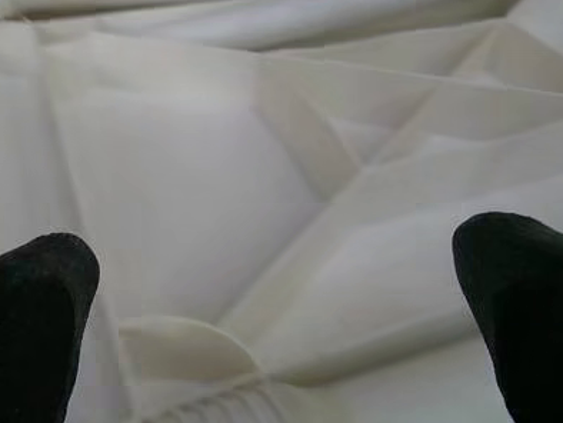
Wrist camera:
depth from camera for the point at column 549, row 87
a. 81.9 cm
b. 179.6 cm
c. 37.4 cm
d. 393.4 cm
c
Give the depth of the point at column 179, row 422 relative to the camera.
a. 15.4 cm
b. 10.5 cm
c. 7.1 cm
a
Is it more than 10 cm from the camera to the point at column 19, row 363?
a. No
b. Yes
a
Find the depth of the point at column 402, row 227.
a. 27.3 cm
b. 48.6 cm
a
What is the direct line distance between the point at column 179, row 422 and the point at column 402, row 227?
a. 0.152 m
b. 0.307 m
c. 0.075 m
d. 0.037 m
a
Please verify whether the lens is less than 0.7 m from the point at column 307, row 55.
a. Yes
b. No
a
